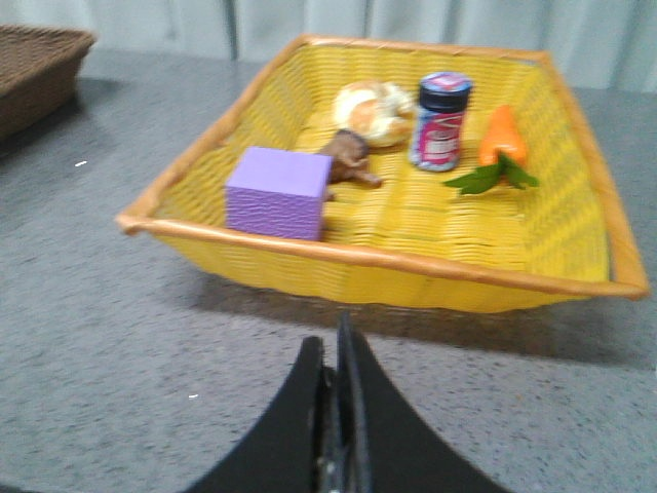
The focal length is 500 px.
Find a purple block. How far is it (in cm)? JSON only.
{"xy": [274, 187], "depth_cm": 31.8}
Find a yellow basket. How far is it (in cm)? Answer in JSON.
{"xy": [409, 243], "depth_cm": 38.3}
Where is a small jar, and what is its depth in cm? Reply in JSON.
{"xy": [434, 149], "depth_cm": 46.0}
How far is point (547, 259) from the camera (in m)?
0.347
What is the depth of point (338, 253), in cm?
26.7
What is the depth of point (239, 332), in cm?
31.7
